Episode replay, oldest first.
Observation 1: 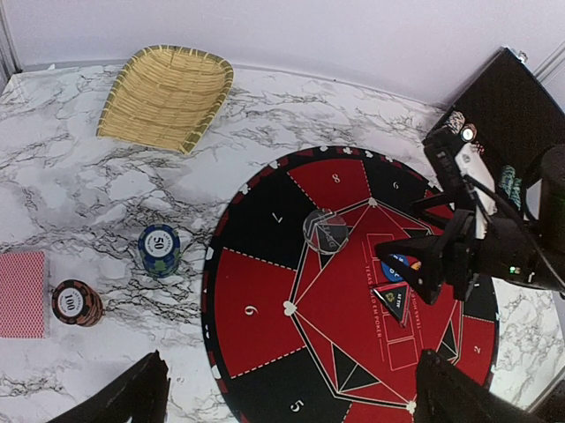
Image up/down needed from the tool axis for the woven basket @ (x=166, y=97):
up
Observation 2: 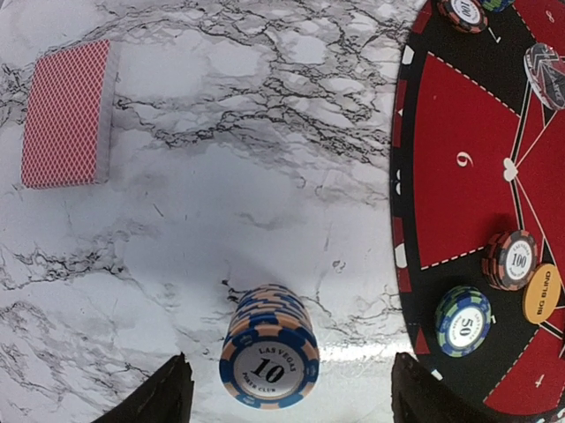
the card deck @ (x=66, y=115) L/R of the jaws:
left
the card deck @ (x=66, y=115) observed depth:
137 millimetres
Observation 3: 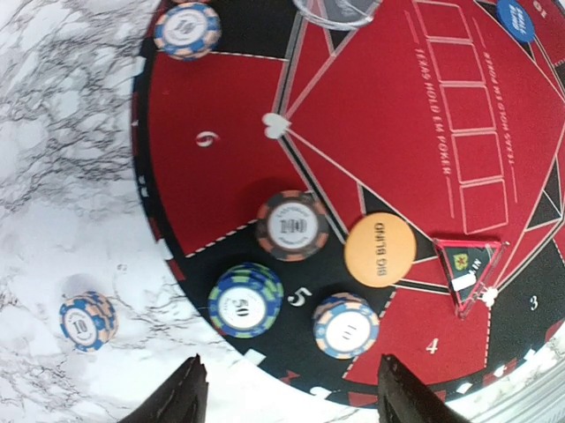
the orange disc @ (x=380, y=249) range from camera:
183 millimetres
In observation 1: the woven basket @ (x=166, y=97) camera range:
391 millimetres
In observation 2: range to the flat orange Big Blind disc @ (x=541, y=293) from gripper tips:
210 millimetres
